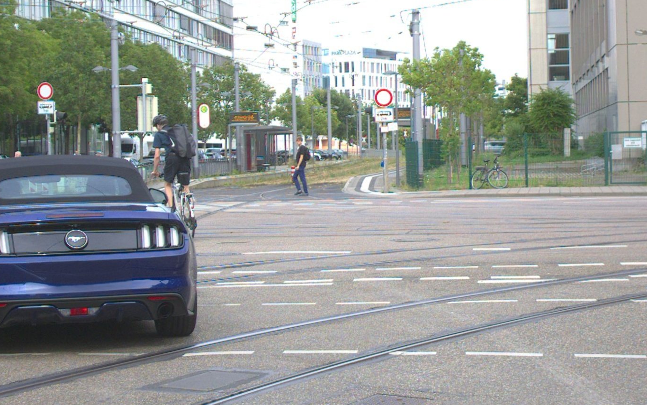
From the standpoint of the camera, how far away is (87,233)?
10782 mm

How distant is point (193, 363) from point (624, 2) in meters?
62.2

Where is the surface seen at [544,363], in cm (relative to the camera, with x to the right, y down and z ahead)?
(143, 103, 1056)

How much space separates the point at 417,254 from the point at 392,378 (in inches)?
407

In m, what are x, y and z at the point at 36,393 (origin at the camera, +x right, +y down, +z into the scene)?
(-1.68, 1.11, 9.54)

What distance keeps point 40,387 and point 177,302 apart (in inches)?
55.0

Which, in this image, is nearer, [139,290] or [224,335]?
[139,290]

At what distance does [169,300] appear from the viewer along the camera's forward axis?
34.6 feet

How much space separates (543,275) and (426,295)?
6.90 feet

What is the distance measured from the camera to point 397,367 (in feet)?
34.1

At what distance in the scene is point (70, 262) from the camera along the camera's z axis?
10691 millimetres

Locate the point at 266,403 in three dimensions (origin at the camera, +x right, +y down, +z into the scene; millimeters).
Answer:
(-314, 1097, 8967)

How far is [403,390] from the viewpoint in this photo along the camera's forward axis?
9.50 meters

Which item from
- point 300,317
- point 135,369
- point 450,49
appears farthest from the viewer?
point 450,49

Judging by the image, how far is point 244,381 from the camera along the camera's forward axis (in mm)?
9792

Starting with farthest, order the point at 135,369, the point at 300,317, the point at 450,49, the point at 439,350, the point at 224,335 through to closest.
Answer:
the point at 450,49 → the point at 300,317 → the point at 224,335 → the point at 439,350 → the point at 135,369

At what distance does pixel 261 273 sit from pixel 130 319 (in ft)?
22.7

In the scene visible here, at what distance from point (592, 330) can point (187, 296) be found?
3123mm

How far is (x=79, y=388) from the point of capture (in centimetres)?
961

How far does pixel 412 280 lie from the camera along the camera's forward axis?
16273mm

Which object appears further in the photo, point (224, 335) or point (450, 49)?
point (450, 49)

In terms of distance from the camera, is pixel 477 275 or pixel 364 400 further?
pixel 477 275

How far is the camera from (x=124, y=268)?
1079cm
